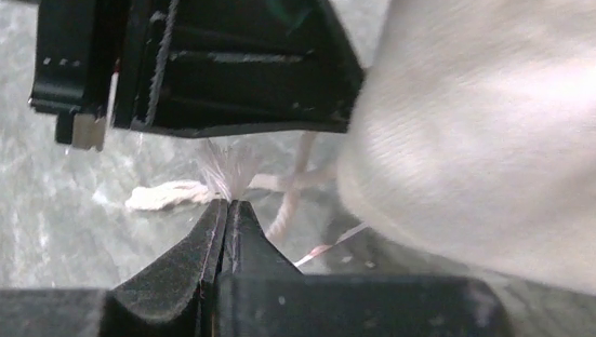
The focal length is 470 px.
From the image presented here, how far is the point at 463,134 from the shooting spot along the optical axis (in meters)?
0.091

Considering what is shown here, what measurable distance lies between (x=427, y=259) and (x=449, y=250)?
8.6 cm

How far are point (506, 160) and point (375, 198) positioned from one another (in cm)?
3.3

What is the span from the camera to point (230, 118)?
13.5 cm

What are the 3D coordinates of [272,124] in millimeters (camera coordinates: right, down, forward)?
(-8, -13, 142)

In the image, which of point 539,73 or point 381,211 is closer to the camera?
point 539,73

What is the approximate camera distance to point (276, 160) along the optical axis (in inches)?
8.60

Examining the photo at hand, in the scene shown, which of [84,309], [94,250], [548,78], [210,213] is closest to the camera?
[84,309]

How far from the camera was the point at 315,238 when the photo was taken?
201 millimetres

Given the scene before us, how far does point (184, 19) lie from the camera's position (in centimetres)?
11.5

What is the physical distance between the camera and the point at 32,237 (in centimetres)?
24.6

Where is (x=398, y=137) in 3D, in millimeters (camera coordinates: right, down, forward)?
(21, -7, 103)

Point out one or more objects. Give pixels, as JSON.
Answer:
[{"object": "frayed white string", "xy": [168, 194]}]

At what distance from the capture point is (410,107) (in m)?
0.101

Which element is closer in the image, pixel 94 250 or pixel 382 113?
pixel 382 113

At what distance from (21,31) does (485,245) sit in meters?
0.339

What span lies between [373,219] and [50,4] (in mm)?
84

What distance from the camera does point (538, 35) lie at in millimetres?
81
